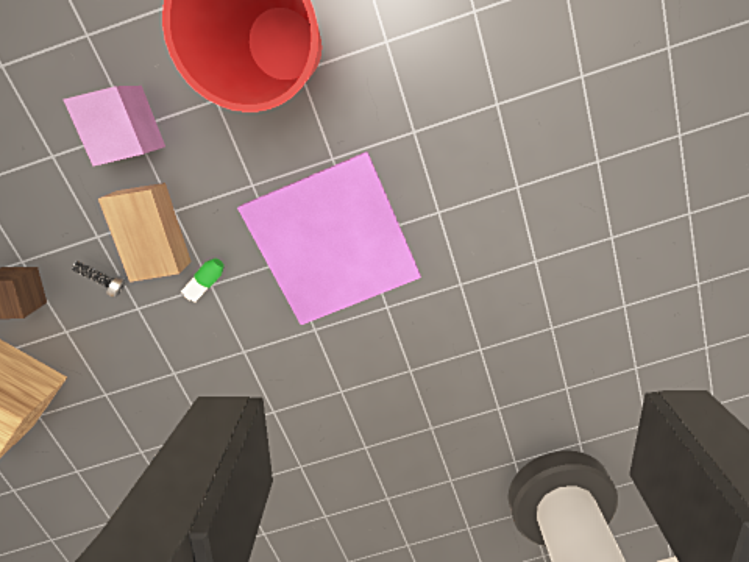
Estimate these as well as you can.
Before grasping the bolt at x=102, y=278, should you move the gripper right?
no

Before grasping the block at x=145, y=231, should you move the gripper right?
no

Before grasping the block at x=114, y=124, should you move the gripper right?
no

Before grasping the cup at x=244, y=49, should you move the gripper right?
no

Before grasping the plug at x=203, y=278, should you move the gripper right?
no

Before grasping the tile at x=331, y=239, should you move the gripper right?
no

